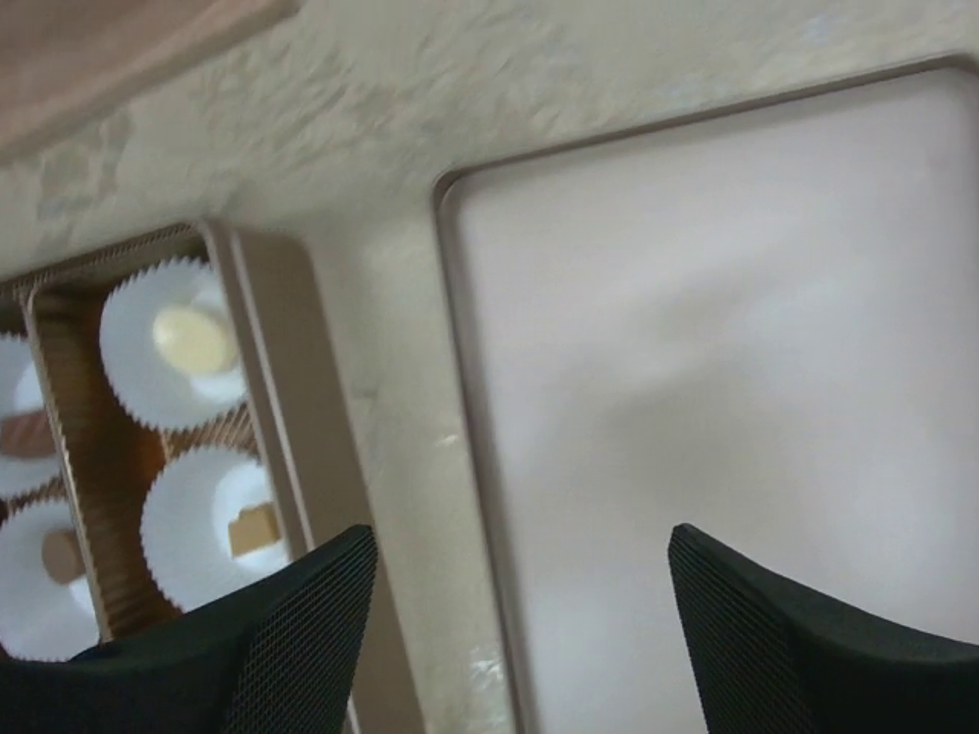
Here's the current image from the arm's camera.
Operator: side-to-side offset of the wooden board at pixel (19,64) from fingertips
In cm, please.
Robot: Estimate: 23.0 cm left.
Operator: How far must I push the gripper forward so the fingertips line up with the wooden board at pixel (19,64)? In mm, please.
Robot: I'd say 236 mm.
